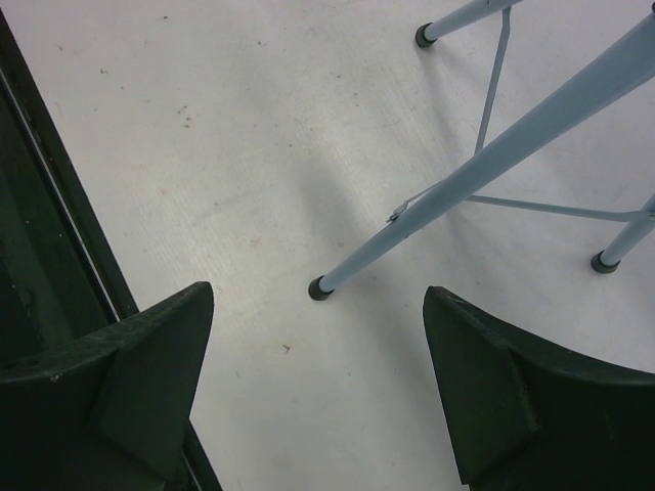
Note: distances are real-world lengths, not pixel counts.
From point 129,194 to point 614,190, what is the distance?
0.458 meters

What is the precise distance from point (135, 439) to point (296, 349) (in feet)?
0.928

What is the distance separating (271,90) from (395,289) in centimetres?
22.4

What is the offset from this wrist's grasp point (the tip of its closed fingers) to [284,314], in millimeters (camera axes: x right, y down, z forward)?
(-35, 46, 219)

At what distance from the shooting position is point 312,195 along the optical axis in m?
0.378

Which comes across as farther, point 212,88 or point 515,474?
point 212,88

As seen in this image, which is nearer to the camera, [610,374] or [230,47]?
[610,374]

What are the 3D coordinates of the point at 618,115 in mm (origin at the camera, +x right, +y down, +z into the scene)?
(280, -123, 380)

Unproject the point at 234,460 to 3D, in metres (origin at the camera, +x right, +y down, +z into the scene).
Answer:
(-0.081, 0.194, 0.357)

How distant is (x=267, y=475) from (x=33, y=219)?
1.057ft

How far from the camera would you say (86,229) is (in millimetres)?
380

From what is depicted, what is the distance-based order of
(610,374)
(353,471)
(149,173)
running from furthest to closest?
(149,173)
(353,471)
(610,374)

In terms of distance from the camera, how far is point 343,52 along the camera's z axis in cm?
39.0

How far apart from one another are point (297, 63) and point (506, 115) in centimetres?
20.7

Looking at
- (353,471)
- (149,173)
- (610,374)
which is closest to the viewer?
(610,374)

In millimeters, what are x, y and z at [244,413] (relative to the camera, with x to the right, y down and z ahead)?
(-73, 153, 361)

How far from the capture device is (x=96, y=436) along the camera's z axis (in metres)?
0.073

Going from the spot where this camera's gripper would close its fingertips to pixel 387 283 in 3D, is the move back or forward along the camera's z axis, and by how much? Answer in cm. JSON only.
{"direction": "forward", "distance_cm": 22.0}

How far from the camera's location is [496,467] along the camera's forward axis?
3.44 inches

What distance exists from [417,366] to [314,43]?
0.322 meters

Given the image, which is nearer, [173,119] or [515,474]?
[515,474]

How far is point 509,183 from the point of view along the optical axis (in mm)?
375

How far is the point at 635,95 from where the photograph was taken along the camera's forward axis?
15.03 inches

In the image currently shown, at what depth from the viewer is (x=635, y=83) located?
118 mm

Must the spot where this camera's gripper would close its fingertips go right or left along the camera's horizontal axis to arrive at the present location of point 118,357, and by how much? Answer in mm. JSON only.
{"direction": "left", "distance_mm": 39}

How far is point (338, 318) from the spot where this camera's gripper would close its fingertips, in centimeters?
22.4

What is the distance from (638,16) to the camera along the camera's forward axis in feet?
1.275
